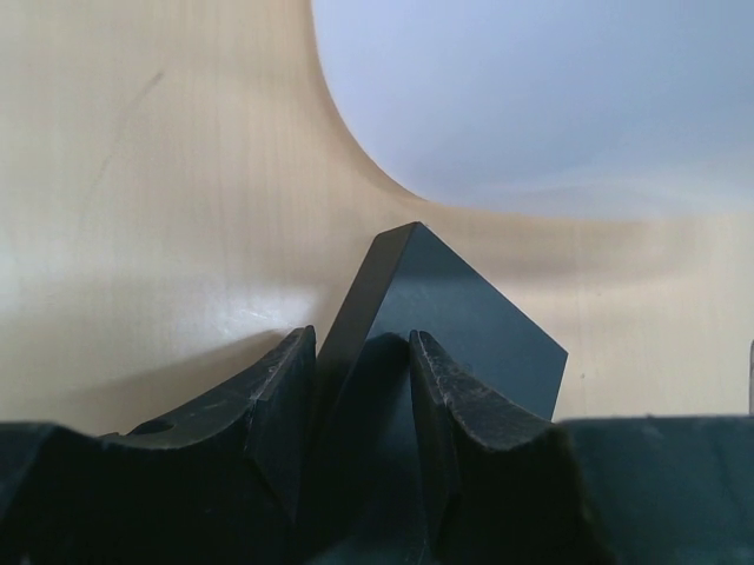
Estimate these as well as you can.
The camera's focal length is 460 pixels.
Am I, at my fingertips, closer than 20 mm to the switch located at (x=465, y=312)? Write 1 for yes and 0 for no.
0

